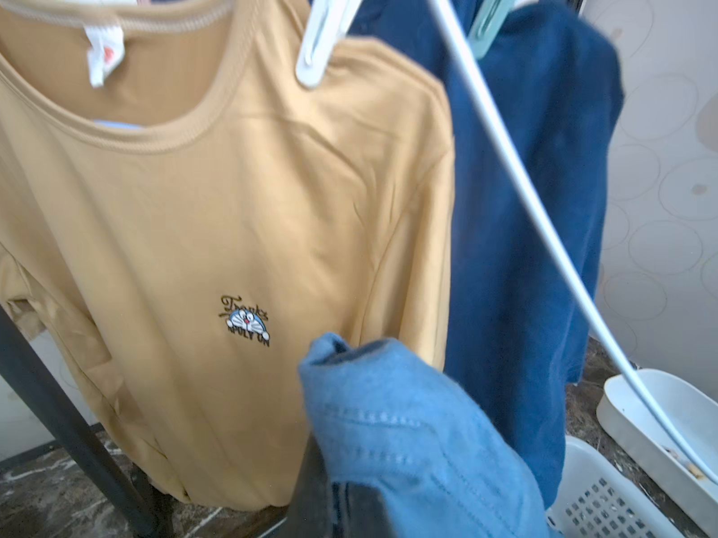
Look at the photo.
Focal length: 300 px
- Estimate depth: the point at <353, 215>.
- 187 mm.
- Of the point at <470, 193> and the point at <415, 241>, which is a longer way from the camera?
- The point at <470, 193>.
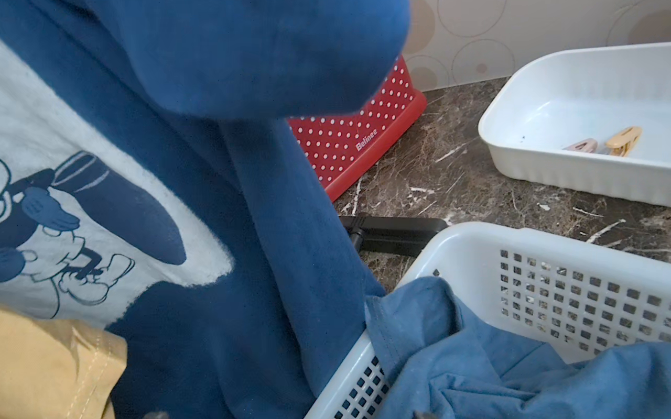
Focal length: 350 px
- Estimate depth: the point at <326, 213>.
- 250 mm.
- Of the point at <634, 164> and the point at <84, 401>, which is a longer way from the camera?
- The point at <634, 164>.
